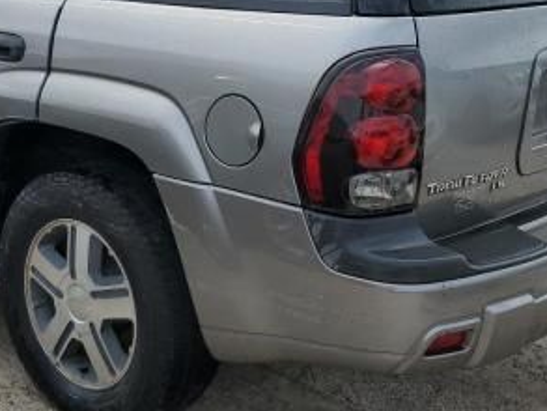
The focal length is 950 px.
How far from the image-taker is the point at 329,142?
221 centimetres

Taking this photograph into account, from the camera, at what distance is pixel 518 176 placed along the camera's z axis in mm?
2602

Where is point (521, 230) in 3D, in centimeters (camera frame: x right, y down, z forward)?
(65, 6, 264)

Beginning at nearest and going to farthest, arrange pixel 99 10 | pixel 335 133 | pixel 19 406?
pixel 335 133, pixel 99 10, pixel 19 406

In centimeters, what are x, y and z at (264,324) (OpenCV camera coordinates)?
(-3, 30, 244)

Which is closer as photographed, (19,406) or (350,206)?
(350,206)

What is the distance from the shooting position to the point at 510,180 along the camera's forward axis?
8.47 feet

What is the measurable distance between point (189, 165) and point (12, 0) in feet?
2.94

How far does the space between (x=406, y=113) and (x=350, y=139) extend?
0.48 ft

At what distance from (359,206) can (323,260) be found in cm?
15

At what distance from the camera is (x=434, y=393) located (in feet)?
11.1

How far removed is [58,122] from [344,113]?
35.0 inches

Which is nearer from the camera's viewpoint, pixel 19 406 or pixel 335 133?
pixel 335 133

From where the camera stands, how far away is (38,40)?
2.71 metres

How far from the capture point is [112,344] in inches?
111

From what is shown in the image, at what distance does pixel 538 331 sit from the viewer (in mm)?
2604

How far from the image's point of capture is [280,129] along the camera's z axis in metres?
2.25

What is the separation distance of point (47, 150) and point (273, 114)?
3.19ft

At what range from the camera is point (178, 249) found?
2.55m

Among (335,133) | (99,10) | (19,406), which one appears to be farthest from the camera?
(19,406)

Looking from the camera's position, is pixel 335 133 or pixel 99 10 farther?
pixel 99 10

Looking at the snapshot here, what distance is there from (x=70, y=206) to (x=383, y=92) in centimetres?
102

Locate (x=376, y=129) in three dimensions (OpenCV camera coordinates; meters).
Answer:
(0.23, -0.17, 2.22)
